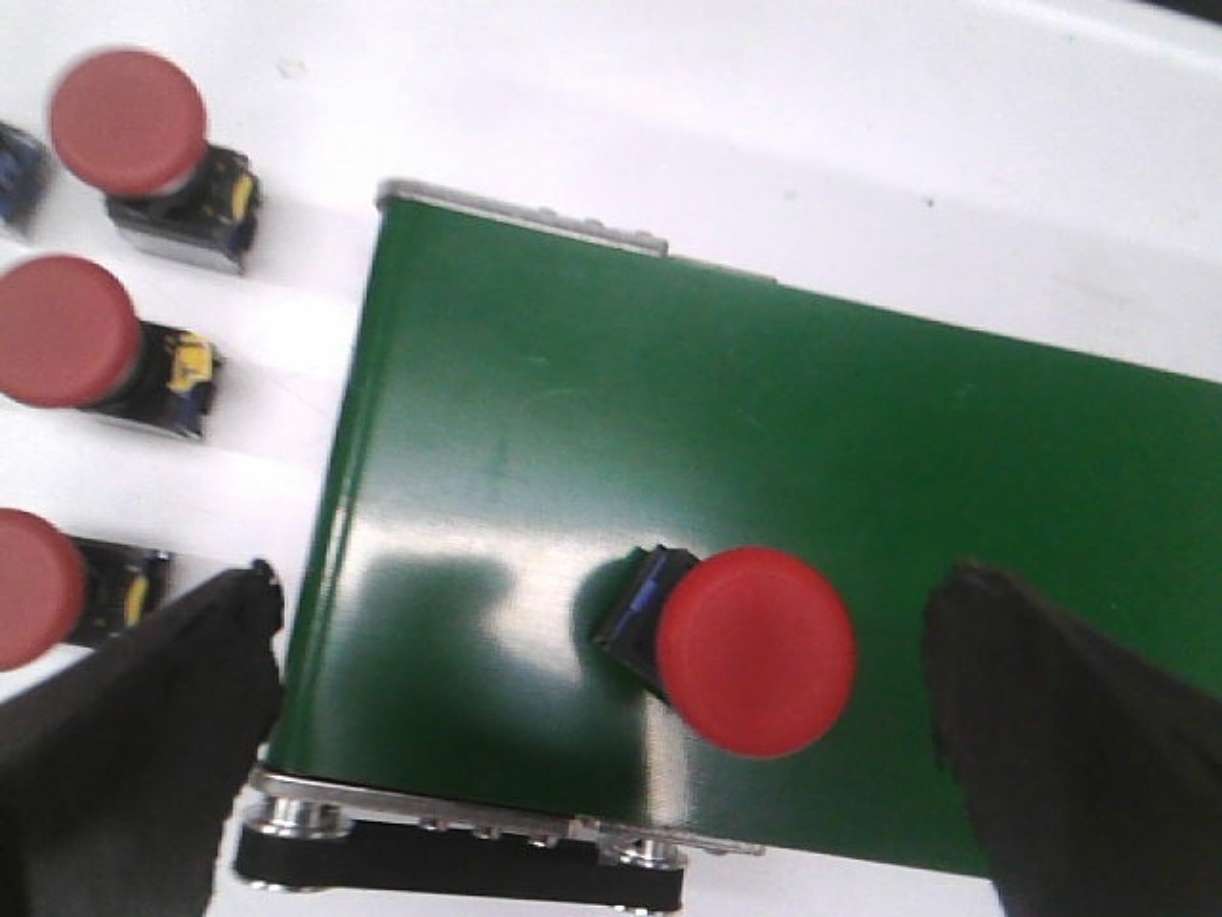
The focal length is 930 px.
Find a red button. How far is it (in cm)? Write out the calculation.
Location: (757, 648)
Opposite edges: (756, 547), (756, 757)
Size in pixels = 757 - 547 = 210 px
Real size ≈ 3.9 cm
Depth = focal length × real size / size in pixels = 930 × 3.9 / 210 = 17.3 cm
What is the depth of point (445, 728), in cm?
23.3
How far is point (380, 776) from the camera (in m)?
0.229
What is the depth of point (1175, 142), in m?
0.376
